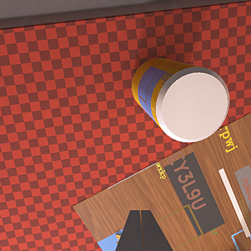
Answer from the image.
How far into the scene is the can located at x=181, y=98, counting from the camera in mm? Number only. 230
How far does the camera sit from pixel x=234, y=218 in mm? Number only. 431
Find the distance between pixel x=245, y=220 and the camera. Measure in mm. Number only. 435
